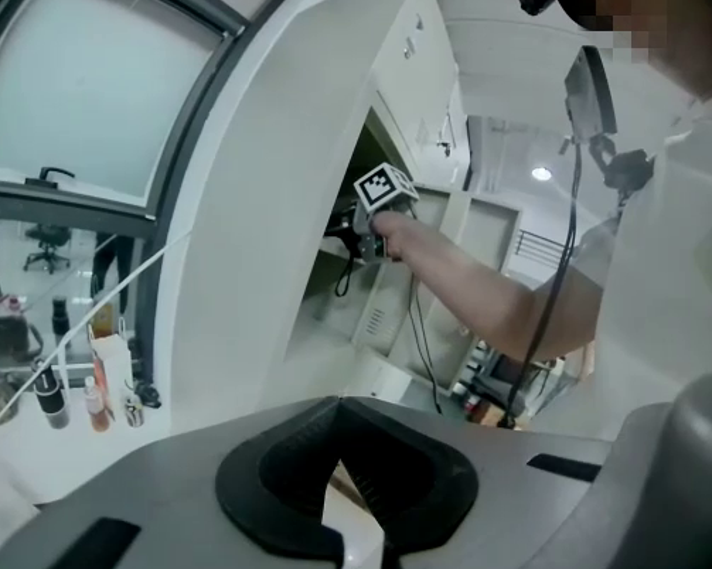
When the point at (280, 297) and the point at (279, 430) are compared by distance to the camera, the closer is the point at (279, 430).
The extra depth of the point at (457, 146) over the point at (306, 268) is 43 cm.
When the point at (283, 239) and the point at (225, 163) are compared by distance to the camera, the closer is the point at (283, 239).
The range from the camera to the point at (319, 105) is 27 cm.
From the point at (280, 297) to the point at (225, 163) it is 37 cm.
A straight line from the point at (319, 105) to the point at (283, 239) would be 22 cm long.
